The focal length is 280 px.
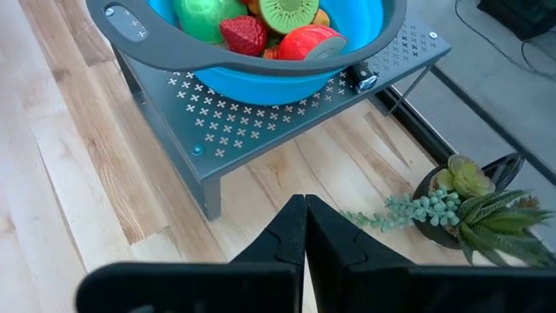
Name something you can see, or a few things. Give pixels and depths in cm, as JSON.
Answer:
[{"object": "trailing sprig", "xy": [408, 213], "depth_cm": 31.3}, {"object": "stand", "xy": [252, 129], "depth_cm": 23.1}]

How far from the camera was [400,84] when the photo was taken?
1.441 ft

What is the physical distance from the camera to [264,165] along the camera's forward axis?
371 millimetres

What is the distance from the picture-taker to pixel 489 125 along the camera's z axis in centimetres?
170.4

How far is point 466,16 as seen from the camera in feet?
7.337

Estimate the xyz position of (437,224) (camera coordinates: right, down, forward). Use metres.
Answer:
(0.167, 0.071, 0.295)

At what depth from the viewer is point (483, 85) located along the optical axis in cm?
186.9

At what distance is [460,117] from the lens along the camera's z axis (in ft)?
5.562

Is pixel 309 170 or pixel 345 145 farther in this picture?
pixel 345 145

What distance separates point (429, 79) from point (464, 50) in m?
0.492

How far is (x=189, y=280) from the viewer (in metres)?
0.035

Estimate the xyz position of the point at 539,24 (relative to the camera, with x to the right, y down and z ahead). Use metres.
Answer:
(1.938, -0.989, 2.094)

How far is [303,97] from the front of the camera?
0.235 meters

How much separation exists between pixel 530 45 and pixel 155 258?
2.954m

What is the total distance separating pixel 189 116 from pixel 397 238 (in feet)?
0.942

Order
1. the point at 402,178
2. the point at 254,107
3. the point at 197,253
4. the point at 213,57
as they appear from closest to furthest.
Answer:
the point at 213,57
the point at 254,107
the point at 197,253
the point at 402,178

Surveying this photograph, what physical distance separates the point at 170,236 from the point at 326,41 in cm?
25.5

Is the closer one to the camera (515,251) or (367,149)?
(515,251)
